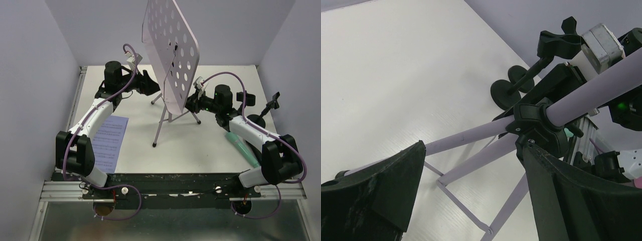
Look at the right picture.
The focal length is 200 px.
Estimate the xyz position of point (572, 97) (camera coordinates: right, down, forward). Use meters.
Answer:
(0.073, -0.021, 0.161)

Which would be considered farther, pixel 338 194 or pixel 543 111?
pixel 543 111

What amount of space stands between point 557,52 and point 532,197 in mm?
402

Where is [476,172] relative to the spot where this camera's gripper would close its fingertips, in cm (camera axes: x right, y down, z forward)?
(-0.8, 9.4, 30.1)

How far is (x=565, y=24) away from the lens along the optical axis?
1.752 ft

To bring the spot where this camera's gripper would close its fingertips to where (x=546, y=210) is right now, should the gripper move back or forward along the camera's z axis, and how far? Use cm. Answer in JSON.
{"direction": "back", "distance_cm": 5.1}

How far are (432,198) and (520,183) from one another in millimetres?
224

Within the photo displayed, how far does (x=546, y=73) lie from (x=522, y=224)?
0.558 meters

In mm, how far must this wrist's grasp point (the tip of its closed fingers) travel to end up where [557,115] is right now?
76

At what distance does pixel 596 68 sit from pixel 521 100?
10.1 centimetres

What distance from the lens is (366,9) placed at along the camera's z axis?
1.589 ft

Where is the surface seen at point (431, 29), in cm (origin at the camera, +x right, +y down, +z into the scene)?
(-15.1, -27.4, 57.1)

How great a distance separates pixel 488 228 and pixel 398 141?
24.1 cm

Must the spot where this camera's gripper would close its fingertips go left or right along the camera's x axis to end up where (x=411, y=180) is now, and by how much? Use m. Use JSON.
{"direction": "left", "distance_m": 0.038}

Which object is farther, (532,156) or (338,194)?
(532,156)

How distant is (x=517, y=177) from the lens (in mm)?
505

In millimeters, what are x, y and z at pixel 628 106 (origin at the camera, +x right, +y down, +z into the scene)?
(226, -25, 302)

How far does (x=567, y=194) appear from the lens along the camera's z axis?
74 mm

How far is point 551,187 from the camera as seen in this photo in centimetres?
9.1

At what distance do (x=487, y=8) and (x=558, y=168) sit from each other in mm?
790

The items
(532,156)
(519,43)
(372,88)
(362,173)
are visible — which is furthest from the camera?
(519,43)

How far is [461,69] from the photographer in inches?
22.23

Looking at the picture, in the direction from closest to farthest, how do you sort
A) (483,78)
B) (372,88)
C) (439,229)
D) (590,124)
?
(439,229), (372,88), (483,78), (590,124)

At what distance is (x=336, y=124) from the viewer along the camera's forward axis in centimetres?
34.6

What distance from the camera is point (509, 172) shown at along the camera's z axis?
1.637ft

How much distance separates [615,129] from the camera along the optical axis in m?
0.794
